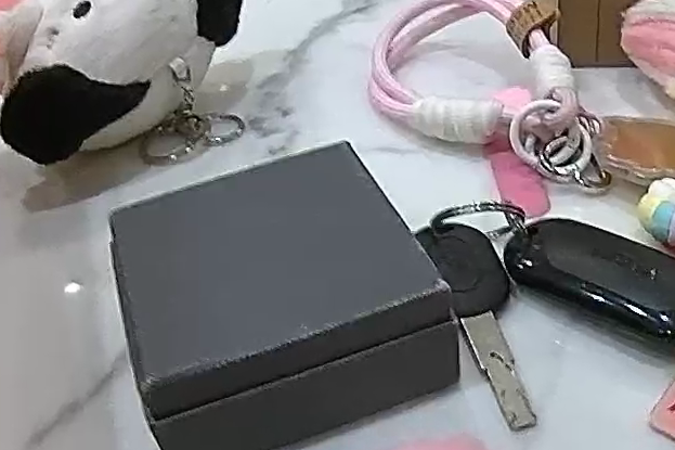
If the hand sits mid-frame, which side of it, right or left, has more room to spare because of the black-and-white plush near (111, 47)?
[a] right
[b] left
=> a
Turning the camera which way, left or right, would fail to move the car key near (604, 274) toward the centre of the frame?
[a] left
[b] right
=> a
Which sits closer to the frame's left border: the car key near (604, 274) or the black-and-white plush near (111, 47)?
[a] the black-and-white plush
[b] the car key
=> a
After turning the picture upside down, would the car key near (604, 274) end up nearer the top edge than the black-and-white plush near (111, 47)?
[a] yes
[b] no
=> a
